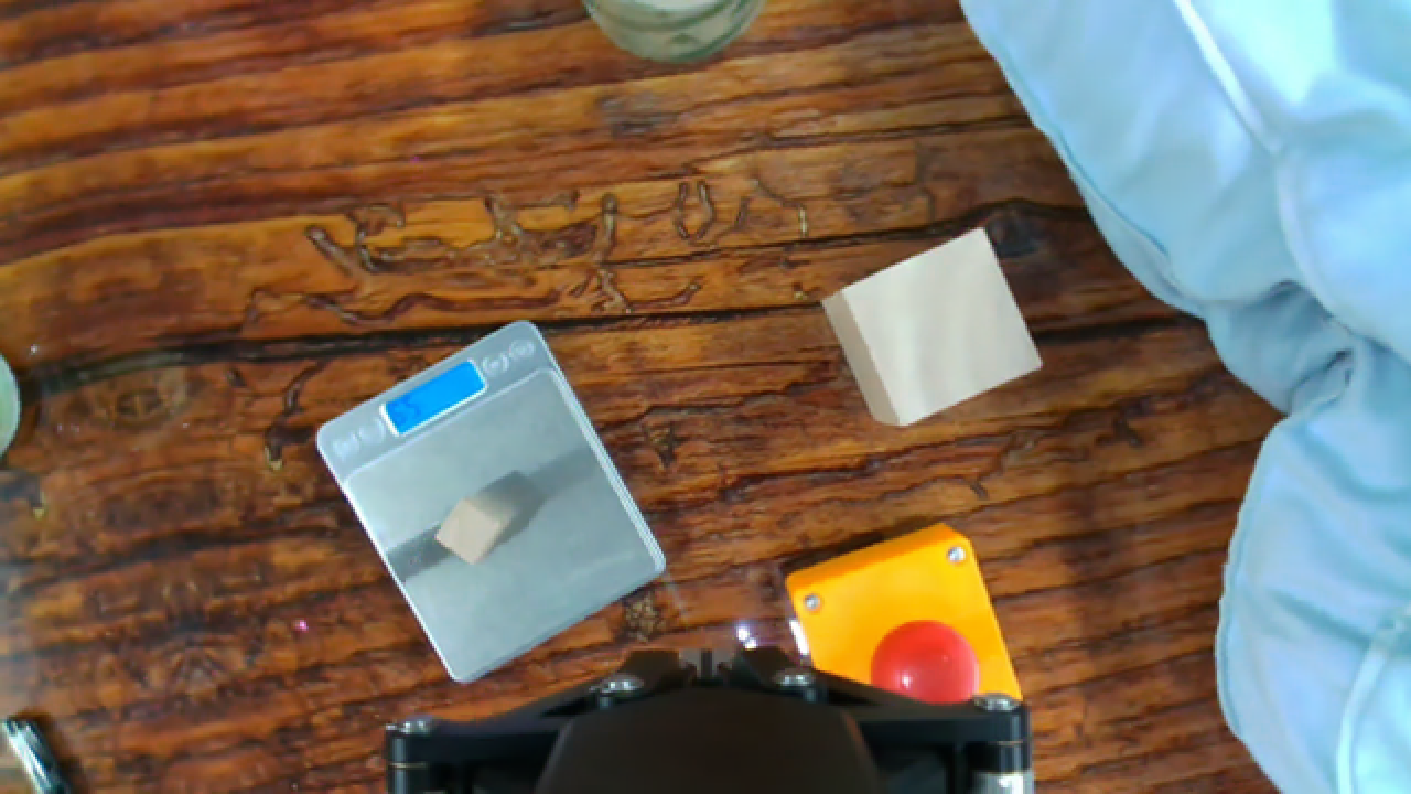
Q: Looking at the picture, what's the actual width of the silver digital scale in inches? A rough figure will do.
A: 4 inches
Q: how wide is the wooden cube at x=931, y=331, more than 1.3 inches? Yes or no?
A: yes
